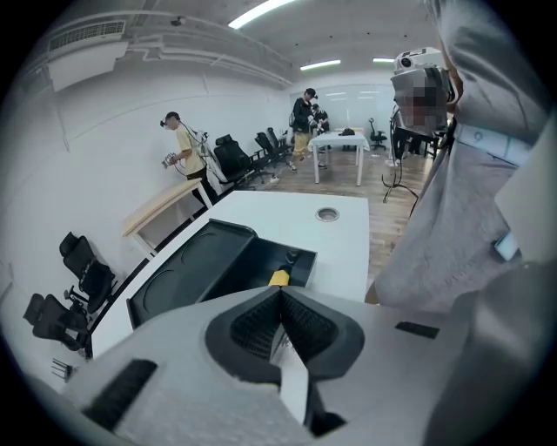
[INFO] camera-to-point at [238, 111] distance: 2.5m
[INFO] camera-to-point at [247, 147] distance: 3.1m
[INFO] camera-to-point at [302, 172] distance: 2.7m
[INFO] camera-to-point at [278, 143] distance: 4.0m
